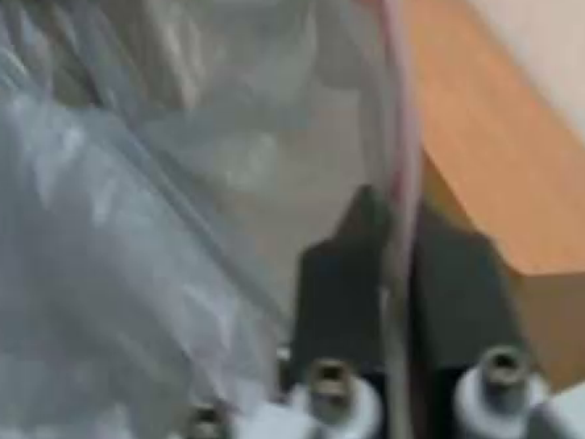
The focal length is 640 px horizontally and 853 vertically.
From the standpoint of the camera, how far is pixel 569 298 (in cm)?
43.4

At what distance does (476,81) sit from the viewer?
534mm

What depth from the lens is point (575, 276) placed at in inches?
16.08

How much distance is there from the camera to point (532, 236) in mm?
393

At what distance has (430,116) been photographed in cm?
41.5

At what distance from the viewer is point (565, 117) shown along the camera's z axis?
660mm

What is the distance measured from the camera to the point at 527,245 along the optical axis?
380 millimetres

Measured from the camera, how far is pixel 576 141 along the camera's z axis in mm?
623

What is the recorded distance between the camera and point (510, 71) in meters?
0.634
